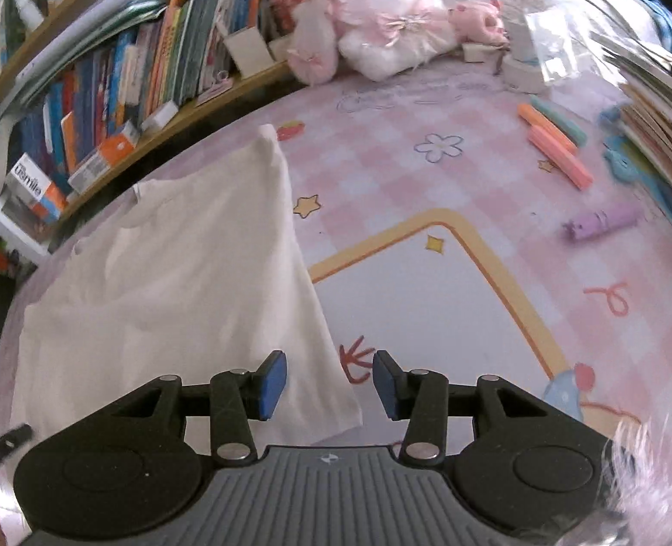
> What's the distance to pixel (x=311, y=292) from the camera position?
0.208 metres
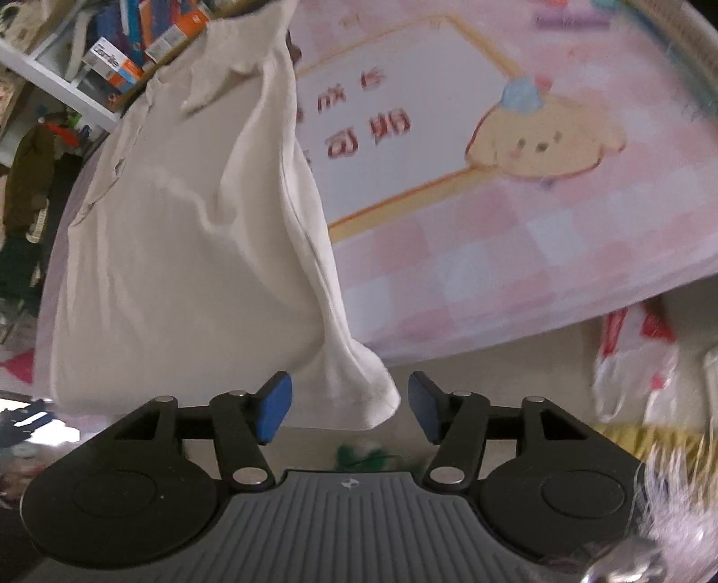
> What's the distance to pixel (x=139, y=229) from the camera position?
0.308 metres
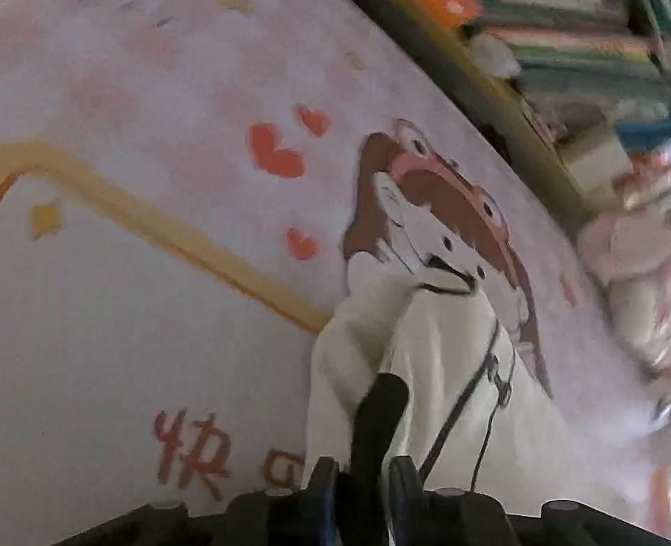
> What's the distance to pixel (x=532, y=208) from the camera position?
0.518 metres
